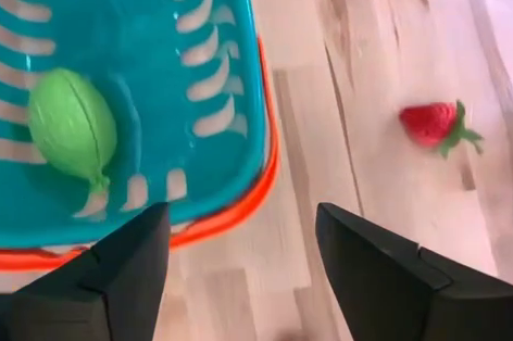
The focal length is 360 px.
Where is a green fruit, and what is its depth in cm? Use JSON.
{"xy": [73, 124], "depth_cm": 20.4}
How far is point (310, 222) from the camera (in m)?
0.249
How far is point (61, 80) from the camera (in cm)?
20.8
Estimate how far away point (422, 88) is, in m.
0.263
